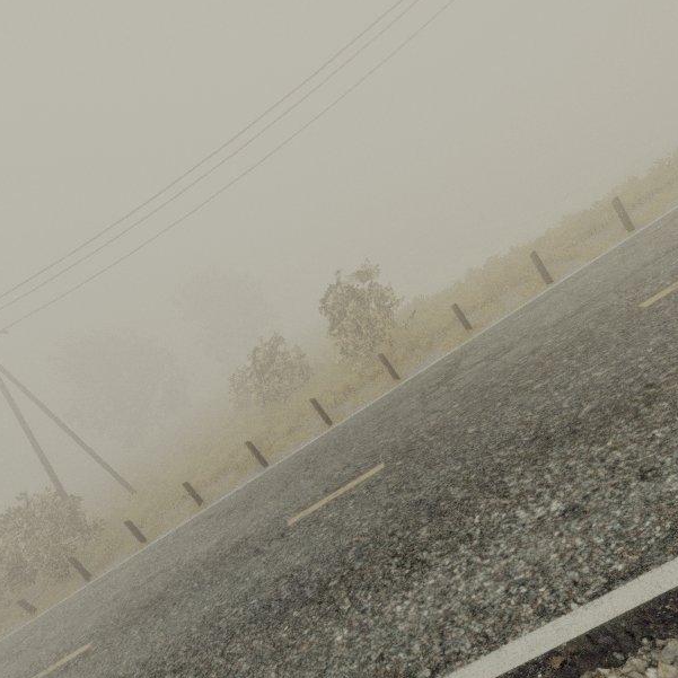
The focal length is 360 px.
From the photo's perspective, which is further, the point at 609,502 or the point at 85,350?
the point at 85,350

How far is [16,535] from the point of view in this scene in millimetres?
14197

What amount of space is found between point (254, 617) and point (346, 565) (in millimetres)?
1644

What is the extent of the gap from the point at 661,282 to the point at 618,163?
21.3 m

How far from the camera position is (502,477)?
4733 millimetres

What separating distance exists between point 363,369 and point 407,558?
31.7ft

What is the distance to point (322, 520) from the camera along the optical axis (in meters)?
6.38

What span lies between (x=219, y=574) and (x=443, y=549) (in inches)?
189

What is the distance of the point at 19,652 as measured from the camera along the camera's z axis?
32.3 ft

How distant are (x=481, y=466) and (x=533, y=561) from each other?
158 centimetres

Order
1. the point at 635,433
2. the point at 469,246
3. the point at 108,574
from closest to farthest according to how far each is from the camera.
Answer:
the point at 635,433 < the point at 108,574 < the point at 469,246

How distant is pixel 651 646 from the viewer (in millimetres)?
2711

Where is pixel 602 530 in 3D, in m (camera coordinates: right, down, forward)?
(2.52, 1.83, 3.47)

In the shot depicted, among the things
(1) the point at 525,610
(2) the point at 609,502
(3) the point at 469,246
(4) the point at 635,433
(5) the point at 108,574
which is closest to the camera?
(1) the point at 525,610

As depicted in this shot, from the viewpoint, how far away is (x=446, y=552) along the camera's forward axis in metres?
4.30

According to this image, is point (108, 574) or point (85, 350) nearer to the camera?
point (108, 574)

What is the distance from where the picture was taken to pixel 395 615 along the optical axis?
13.1 ft

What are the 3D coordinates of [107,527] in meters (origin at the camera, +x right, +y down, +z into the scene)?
(-11.00, 8.96, 17.16)

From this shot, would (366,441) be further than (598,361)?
Yes
